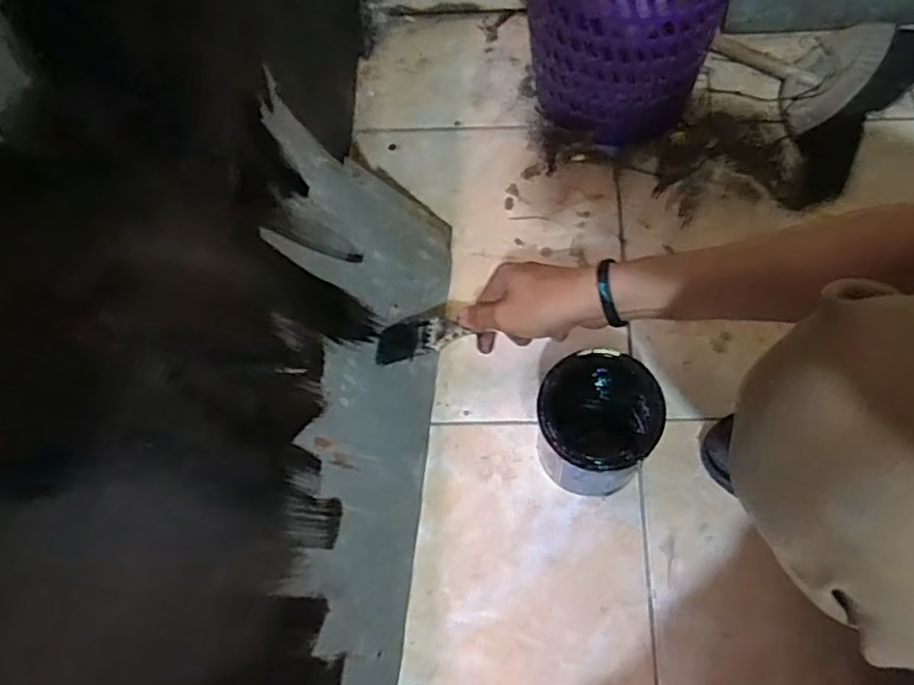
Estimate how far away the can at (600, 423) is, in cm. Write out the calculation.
Opposite edges: (600, 349), (600, 497)
True span ≈ 14.1 cm
Apparent span = 497 - 349 = 148 px
Focal length ≈ 630 px
Distance = focal length * true span / apparent span = 630 * 14.1 / 148 = 60.0 cm
